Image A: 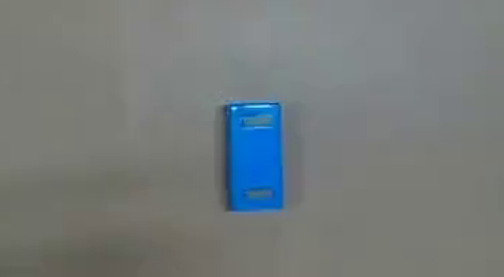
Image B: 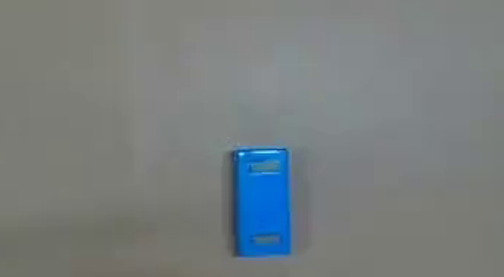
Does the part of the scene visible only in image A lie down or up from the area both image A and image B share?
down
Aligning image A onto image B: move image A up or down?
down
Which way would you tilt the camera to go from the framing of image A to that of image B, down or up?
up
